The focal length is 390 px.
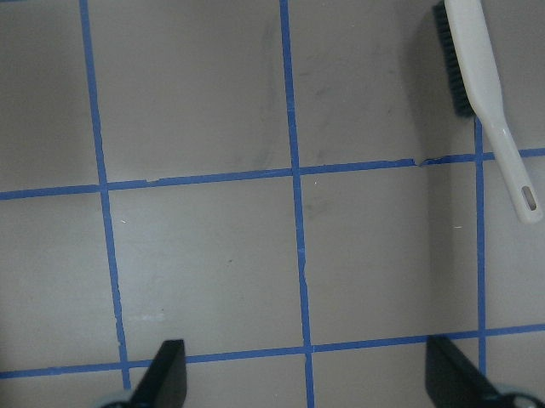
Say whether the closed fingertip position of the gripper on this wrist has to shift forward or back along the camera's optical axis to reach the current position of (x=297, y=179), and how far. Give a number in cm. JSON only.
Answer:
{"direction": "forward", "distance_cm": 34.3}

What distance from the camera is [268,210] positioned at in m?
0.506

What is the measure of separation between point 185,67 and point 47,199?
0.240 metres

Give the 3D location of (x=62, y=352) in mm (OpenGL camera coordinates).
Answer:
(-284, -200, -518)

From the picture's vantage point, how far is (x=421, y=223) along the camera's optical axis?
1.683 feet

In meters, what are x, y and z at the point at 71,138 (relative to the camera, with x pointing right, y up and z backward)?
(-0.256, 0.078, -0.488)

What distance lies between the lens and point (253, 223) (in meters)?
0.507

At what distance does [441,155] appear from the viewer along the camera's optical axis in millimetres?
504

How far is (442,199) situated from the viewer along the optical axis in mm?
511

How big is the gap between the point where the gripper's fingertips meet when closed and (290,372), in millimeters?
408

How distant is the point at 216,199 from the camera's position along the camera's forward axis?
502 mm

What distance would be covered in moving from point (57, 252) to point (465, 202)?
1.740 feet

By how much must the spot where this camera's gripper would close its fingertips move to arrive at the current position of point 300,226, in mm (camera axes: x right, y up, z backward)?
(18, 27, -350)

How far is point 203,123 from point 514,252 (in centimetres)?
44.0

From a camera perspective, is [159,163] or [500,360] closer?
[159,163]

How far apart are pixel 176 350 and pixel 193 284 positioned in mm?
391

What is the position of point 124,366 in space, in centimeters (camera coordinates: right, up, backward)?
(-20.3, -22.1, -52.3)

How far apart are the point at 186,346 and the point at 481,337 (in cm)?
39.9

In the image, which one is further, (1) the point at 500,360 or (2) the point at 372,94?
(1) the point at 500,360

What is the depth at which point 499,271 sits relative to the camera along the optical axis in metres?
0.523

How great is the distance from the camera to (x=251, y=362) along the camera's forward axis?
1.730 ft

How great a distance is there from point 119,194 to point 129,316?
16.2 centimetres

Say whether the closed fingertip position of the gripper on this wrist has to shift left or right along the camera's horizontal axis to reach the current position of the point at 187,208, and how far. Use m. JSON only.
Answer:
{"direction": "left", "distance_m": 0.126}

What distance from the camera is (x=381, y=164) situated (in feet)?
1.652

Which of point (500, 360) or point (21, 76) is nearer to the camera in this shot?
point (21, 76)
